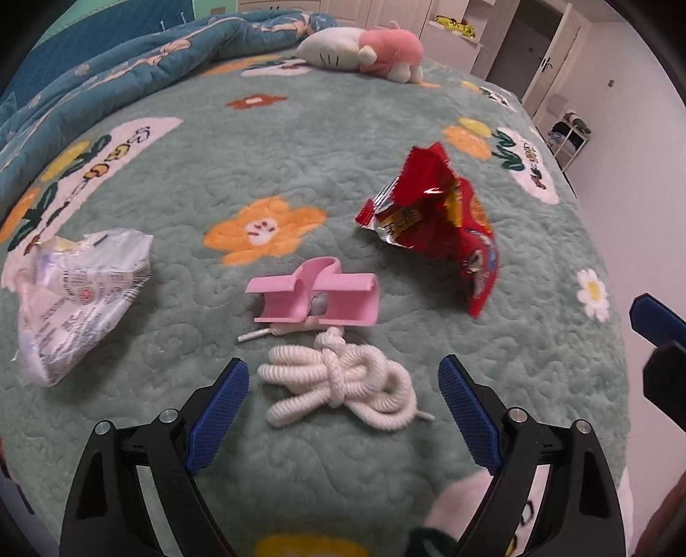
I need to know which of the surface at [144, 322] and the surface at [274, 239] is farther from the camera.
surface at [274, 239]
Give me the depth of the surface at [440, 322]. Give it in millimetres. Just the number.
162
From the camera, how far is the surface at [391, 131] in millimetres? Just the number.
272
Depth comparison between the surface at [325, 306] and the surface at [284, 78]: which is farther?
surface at [284, 78]
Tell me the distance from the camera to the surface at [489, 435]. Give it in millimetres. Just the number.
64
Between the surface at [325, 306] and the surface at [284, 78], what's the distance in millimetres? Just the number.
478
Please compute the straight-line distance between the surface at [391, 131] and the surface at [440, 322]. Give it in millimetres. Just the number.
242
